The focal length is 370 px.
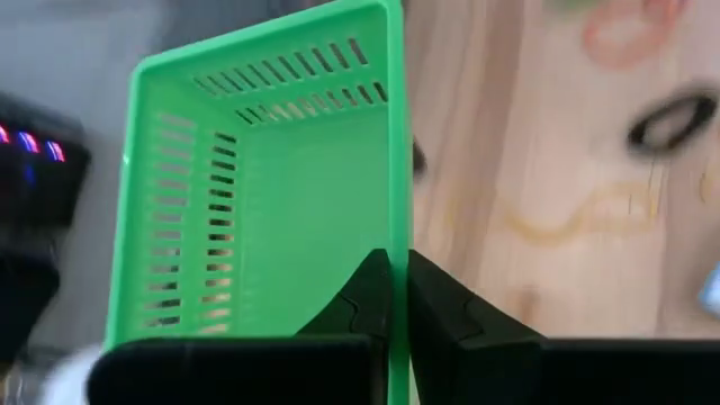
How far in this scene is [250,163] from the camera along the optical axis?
19.2 centimetres

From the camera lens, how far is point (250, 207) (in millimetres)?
187

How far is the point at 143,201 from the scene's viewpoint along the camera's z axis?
0.154 metres

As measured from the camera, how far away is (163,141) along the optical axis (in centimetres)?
16.3

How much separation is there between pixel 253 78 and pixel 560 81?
0.266m

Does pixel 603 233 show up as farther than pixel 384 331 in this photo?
Yes

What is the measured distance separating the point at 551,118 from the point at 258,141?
24.2cm

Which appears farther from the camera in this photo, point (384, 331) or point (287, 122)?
point (287, 122)

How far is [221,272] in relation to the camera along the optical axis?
0.178 m

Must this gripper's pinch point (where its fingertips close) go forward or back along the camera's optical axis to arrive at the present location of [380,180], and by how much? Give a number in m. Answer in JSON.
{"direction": "forward", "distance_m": 0.054}

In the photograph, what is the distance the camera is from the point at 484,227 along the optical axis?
0.981ft

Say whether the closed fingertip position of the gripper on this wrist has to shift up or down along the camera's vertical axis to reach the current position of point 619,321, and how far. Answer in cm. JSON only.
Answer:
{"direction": "down", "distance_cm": 5.9}

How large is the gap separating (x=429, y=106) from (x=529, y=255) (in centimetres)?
16.6

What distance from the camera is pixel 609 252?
0.847 feet

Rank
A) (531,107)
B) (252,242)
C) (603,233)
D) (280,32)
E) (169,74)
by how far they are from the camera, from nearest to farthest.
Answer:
(280,32)
(169,74)
(252,242)
(603,233)
(531,107)

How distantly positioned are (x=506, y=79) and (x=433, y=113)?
71 millimetres

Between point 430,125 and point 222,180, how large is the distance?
21.9 cm

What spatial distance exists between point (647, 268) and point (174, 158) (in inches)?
11.80

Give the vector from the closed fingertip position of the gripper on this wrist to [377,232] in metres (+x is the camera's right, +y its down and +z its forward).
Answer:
(-0.004, -0.007, 0.050)

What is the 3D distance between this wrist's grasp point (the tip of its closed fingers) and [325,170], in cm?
7.9

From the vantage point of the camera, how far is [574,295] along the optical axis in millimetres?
260

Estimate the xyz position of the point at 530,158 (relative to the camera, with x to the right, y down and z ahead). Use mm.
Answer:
(138, -39, 300)

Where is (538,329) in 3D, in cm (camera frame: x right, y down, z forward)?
(12.7, 9.0, 26.3)

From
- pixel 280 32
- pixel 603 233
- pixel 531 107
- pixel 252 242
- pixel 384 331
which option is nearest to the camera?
pixel 384 331

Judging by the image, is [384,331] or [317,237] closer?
[384,331]

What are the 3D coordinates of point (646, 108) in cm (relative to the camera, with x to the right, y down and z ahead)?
(21.6, -7.4, 27.5)

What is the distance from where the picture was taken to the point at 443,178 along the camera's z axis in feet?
1.067
